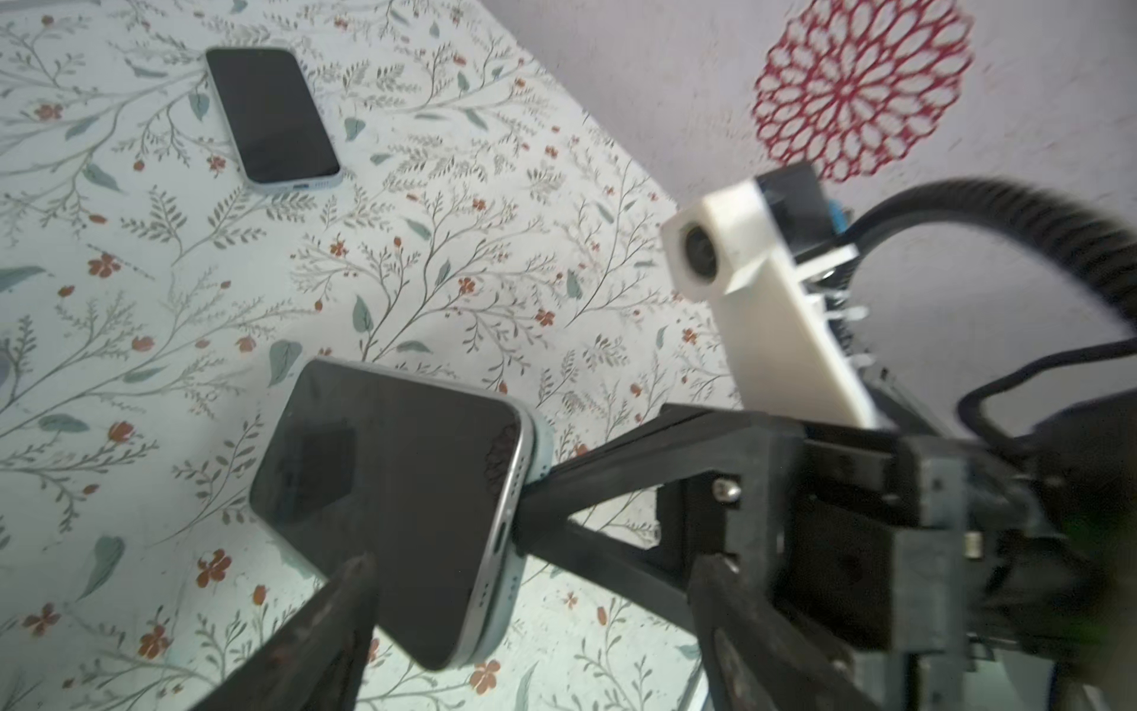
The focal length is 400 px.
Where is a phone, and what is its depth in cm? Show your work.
Position in the image: (278, 131)
Edge pixels: (229, 131), (314, 102)
Size in pixels = √((314 − 229)² + (131 − 102)²) = 90 px
Actual size ≈ 7.4 cm
Distance = focal length × actual size ÷ size in pixels = 400 × 7.4 ÷ 90 = 32.9 cm
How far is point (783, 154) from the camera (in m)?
0.463
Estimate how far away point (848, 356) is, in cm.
14.1
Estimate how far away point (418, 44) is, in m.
0.461
